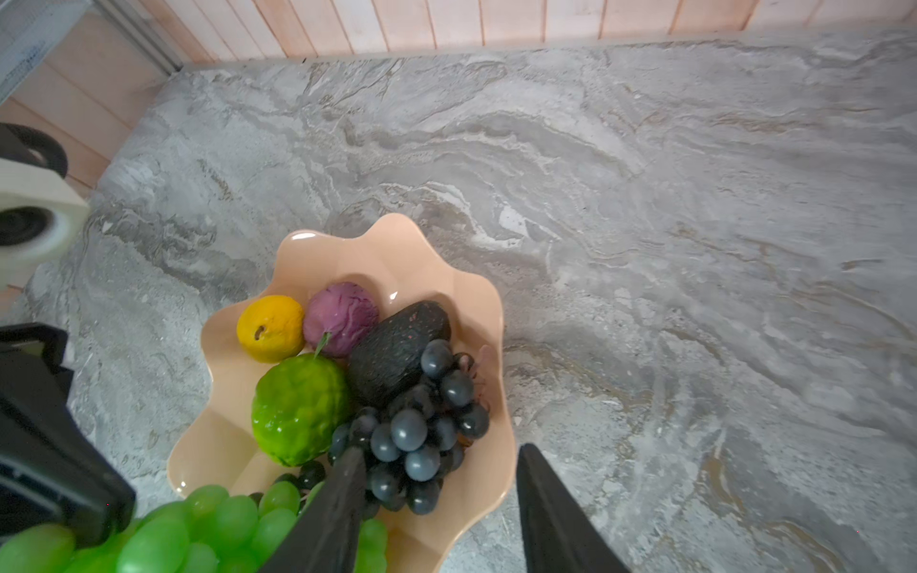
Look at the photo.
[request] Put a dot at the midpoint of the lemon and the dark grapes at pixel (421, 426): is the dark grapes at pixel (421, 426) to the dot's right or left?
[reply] Right.
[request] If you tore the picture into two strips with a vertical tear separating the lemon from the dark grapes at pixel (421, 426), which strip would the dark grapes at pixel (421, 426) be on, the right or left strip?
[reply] Right.
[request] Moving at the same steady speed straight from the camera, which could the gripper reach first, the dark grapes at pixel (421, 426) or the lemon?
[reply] The dark grapes.
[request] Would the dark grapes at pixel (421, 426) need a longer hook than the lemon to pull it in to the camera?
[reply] No.
